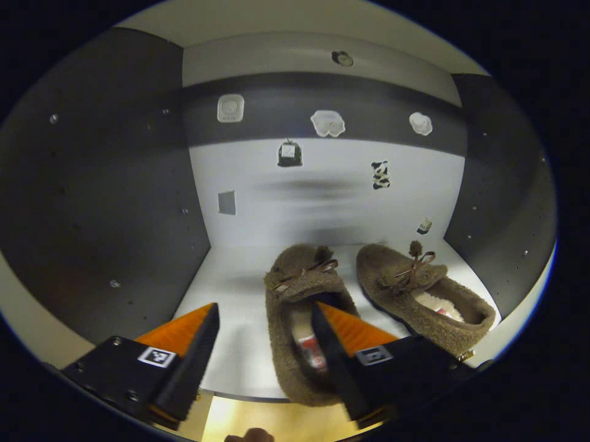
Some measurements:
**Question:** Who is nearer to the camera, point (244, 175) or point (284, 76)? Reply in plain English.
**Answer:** Comparing how far point (244, 175) and point (284, 76) are from the camera, the nearer is point (284, 76).

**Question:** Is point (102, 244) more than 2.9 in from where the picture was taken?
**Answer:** yes

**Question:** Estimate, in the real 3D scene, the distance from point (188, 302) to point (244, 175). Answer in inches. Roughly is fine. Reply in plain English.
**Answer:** The segment joining point (188, 302) and point (244, 175) has a length of 9 in.

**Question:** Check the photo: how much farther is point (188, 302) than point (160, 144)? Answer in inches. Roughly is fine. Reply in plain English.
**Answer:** The difference in camera distance, point (188, 302) minus point (160, 144), is 2 in.

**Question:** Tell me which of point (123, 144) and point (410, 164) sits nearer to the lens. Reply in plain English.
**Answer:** For point (123, 144) versus point (410, 164), closer to the camera is point (123, 144).

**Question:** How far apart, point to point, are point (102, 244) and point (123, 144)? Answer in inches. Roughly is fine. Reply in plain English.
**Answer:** As the crow flies, point (102, 244) to point (123, 144) is 4 in.

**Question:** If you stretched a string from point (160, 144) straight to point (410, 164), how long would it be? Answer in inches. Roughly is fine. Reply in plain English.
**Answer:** Going straight from point (160, 144) to point (410, 164) covers 14 in.

